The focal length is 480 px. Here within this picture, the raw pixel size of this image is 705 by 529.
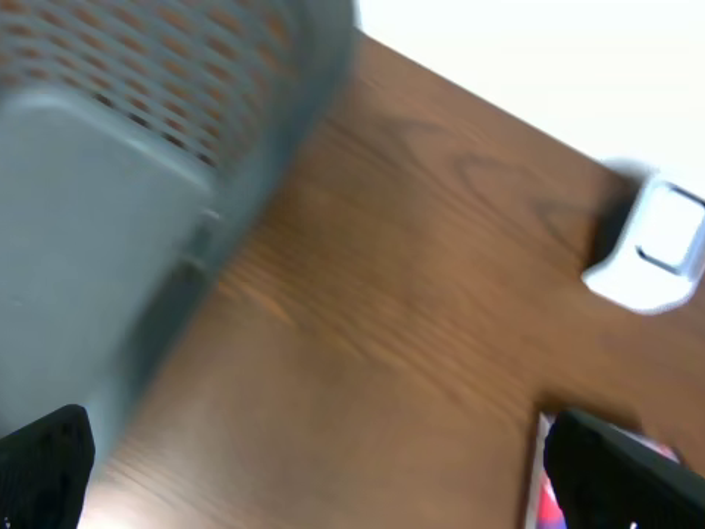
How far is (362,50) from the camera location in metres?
0.560

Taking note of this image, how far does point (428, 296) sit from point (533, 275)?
13.2cm

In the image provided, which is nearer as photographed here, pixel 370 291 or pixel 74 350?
pixel 74 350

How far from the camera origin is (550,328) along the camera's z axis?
533 millimetres

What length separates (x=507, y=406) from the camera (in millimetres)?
494

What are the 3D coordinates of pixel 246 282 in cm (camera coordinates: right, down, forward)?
(-10.3, 1.7, 45.0)

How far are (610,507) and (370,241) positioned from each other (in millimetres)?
424

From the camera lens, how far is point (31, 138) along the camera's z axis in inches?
15.80

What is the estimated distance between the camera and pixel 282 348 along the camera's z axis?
0.444 m

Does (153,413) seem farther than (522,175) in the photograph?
No

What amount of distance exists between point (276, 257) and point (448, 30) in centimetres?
29.9

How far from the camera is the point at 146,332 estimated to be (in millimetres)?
168

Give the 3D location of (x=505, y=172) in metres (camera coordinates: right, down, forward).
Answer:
(0.178, -0.107, 0.572)

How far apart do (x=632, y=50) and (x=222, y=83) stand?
0.380 meters

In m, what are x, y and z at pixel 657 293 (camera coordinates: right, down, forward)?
(0.314, 0.030, 0.515)

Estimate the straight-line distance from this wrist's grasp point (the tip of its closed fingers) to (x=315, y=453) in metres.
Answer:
0.362

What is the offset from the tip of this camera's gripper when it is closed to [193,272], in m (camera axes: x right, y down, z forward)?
(-0.051, -0.031, 0.079)

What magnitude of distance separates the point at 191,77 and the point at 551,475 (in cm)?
33.7

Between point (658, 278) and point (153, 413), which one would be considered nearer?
point (153, 413)

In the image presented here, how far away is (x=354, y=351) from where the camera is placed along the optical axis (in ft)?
1.522

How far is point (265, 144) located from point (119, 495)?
337mm

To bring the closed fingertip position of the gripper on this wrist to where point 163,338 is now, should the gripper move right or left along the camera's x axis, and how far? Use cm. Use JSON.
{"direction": "left", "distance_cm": 6.1}

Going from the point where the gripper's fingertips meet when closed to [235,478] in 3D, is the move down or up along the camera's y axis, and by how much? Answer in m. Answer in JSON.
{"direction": "down", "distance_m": 0.151}

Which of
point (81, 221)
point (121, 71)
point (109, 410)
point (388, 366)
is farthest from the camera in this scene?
point (388, 366)

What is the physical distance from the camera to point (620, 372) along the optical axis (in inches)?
21.39

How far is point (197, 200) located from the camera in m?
0.428

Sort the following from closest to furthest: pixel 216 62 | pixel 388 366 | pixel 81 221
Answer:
pixel 216 62, pixel 81 221, pixel 388 366
